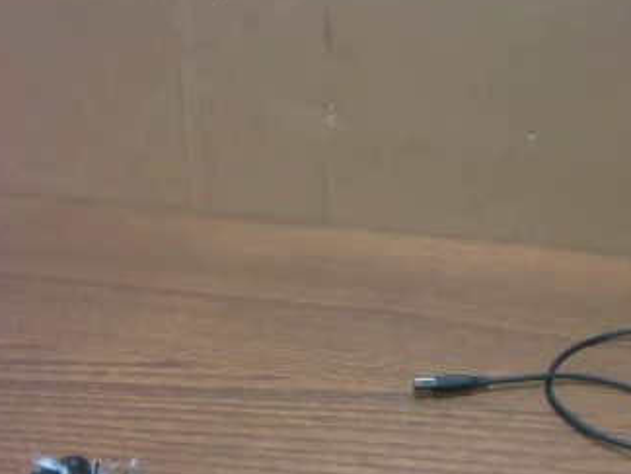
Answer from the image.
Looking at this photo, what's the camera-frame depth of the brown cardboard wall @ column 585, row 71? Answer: approximately 53.2 centimetres
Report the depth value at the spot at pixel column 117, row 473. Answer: approximately 35.2 centimetres
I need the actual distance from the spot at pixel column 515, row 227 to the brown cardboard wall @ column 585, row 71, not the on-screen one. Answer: approximately 15.9 centimetres
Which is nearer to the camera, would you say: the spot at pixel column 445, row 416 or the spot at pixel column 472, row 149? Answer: the spot at pixel column 445, row 416
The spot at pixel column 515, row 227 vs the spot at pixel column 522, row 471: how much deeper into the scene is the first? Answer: approximately 26.9 centimetres
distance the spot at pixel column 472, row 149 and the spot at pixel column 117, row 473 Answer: approximately 40.3 centimetres
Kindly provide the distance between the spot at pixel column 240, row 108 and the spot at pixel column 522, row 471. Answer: approximately 43.9 centimetres
